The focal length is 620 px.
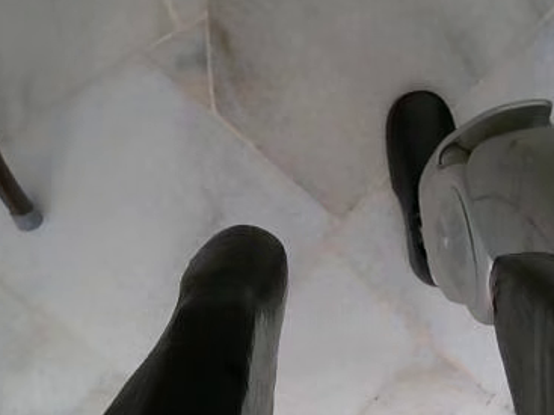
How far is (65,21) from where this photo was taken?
2.070ft

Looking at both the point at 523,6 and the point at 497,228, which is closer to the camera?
the point at 497,228

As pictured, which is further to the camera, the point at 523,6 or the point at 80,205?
the point at 80,205

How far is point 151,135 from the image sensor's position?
637mm

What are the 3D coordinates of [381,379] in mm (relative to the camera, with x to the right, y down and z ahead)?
(112, 185, 642)

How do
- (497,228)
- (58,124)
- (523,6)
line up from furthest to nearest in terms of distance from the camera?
(58,124)
(523,6)
(497,228)

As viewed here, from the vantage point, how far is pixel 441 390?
634 millimetres

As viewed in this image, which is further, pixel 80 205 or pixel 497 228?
pixel 80 205

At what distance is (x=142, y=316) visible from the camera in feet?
2.187

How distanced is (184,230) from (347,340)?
0.206 m

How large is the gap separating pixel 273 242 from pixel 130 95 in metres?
0.563

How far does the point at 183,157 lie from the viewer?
63.6cm

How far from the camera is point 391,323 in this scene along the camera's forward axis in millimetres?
632

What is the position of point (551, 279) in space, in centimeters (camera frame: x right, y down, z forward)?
(3.8, 1.0, 8.0)

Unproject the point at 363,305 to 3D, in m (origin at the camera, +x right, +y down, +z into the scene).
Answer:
(0.090, 0.103, 0.634)

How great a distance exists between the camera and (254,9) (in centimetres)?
60.6

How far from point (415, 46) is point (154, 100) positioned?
264mm

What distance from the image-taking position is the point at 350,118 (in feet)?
1.999

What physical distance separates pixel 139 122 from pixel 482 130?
1.235ft

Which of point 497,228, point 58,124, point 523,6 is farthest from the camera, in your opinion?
point 58,124

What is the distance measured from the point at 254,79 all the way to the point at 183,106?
0.076m

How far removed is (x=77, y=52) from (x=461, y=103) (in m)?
0.382

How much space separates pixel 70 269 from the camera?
66.8 cm
